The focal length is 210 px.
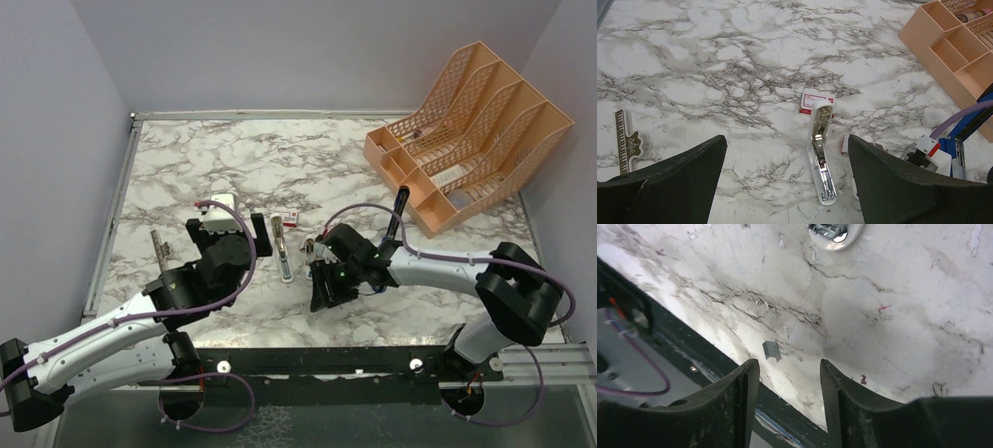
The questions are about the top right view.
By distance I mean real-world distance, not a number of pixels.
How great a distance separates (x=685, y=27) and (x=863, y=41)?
1.364 feet

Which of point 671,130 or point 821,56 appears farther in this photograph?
point 821,56

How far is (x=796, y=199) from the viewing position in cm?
33.3

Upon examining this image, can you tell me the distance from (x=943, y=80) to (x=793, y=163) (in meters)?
0.397

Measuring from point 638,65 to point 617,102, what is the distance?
8.1 centimetres

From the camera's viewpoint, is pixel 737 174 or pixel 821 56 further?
pixel 821 56

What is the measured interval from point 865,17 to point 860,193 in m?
0.539

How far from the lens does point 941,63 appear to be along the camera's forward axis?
1.499 feet

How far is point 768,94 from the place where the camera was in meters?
0.407

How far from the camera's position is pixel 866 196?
11.1 cm

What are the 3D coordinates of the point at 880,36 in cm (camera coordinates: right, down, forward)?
(21.9, -19.4, 52.3)

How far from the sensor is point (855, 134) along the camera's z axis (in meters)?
0.397

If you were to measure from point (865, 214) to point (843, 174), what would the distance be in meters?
0.257

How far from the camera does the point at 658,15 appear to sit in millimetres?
454

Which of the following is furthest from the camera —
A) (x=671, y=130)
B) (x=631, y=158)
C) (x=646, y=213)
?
(x=671, y=130)

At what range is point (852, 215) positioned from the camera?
334 mm

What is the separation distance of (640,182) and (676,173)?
18 mm

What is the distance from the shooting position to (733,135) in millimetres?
363

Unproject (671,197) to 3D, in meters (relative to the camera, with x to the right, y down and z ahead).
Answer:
(-0.050, 0.035, 0.083)

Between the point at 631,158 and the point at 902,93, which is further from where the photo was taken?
the point at 902,93

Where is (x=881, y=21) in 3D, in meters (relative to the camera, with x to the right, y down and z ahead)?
(0.232, -0.243, 0.548)

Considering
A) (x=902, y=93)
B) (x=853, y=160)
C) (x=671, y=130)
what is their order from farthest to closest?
(x=902, y=93) > (x=671, y=130) > (x=853, y=160)

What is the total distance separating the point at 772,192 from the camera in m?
0.332
